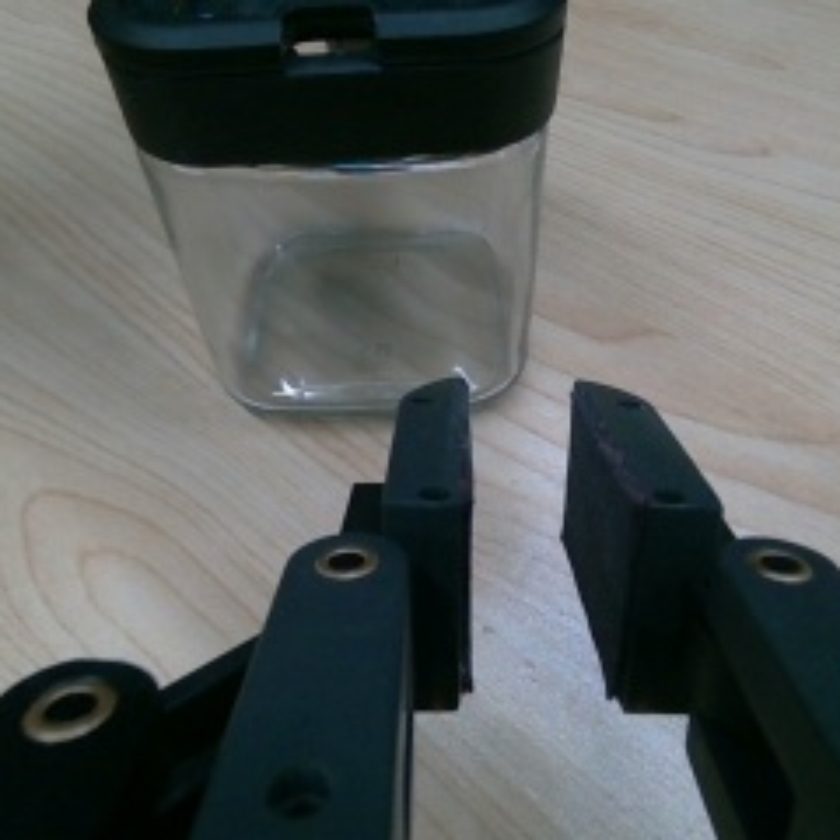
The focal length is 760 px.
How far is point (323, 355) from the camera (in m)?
0.16
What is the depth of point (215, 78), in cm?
10.8
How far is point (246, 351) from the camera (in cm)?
15.6
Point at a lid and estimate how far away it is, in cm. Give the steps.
Pixel: (313, 82)
Endpoints: (113, 84), (554, 84)
Size in the image = 554 - 113 = 441 px
Real size ≈ 6.7 cm
Depth = focal length × real size / size in the image = 760 × 6.7 / 441 = 11.5 cm
